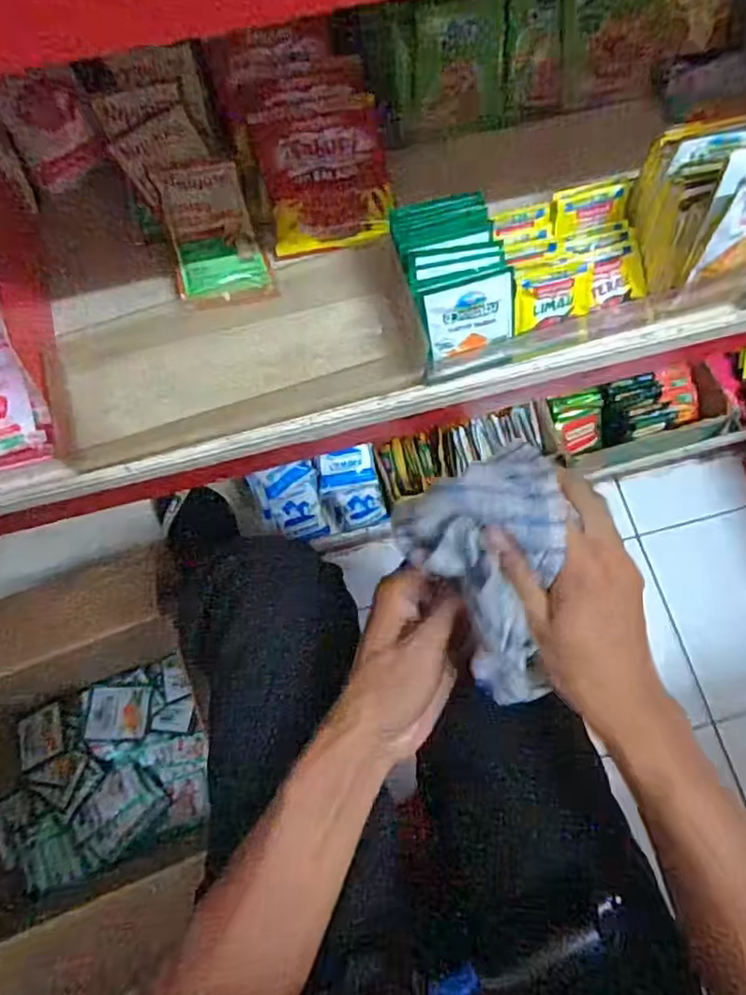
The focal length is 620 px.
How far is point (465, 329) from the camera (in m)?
0.504
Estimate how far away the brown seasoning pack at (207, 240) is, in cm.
56.1
